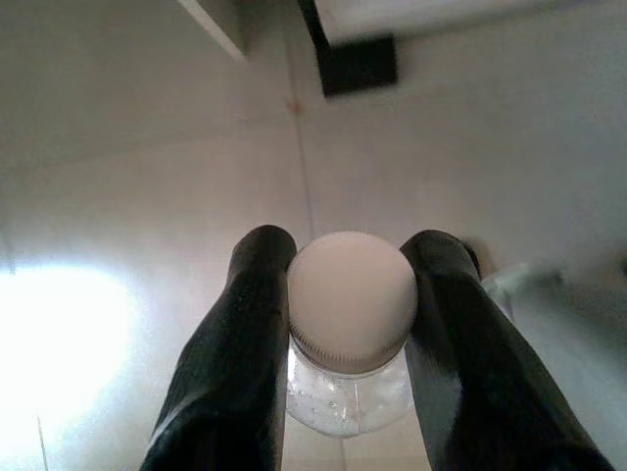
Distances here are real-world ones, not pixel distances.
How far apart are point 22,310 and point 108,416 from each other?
0.26 m

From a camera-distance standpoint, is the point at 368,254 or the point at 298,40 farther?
the point at 298,40

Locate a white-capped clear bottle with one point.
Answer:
[349, 323]

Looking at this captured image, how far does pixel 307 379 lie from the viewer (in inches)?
3.80

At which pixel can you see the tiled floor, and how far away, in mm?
(147, 197), 689 mm

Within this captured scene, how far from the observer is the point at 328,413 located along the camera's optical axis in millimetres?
108

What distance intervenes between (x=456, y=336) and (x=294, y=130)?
60.8 cm

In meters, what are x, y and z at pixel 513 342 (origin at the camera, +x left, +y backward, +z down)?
(-0.032, -0.064, 0.017)

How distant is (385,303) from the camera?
0.08 metres

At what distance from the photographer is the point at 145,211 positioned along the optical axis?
69.0 centimetres

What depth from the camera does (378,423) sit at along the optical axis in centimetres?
11.2

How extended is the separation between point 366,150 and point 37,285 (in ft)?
2.13

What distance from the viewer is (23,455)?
0.77 metres

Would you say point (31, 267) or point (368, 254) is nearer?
point (368, 254)

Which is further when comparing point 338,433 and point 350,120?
point 350,120

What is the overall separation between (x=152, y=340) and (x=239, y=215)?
0.27m

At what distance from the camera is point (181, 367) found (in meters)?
0.06

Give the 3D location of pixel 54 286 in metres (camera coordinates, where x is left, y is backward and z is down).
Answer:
(0.484, -0.734, 0.096)

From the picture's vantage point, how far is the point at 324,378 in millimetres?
94
